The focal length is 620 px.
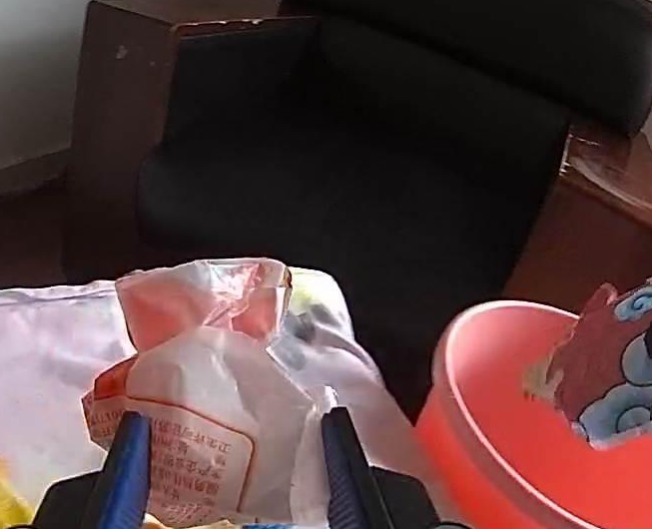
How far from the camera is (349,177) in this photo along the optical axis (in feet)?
3.31

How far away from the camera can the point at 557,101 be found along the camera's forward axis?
112.0 cm

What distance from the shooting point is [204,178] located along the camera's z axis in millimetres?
881

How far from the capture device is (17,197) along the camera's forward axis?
51.83 inches

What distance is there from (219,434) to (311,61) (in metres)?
1.19

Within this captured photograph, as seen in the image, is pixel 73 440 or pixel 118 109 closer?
pixel 73 440

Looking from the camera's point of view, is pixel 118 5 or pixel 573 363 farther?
pixel 118 5

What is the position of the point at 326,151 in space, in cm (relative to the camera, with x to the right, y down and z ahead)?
(0.2, -19.9, 107.3)

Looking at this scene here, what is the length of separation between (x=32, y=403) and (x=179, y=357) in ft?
0.69

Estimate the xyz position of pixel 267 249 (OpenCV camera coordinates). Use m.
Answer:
(-0.079, -0.021, 0.825)

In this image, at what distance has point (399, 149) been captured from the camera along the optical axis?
1.19 meters

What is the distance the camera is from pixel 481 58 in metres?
1.15

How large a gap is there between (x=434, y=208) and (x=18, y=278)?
789 mm

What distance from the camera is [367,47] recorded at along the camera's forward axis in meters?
1.20

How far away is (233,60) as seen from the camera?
988mm

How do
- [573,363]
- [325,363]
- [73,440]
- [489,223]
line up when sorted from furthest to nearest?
[489,223], [325,363], [73,440], [573,363]

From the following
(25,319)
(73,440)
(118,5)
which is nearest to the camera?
(73,440)

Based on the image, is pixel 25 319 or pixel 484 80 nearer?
pixel 25 319

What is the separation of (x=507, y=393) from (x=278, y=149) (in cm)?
66.2

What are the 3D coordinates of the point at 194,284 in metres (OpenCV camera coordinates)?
(-0.032, 0.005, 0.148)

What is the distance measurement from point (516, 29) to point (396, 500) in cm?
120.6

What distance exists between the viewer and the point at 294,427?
12.7 centimetres

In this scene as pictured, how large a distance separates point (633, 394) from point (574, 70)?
1.03 m
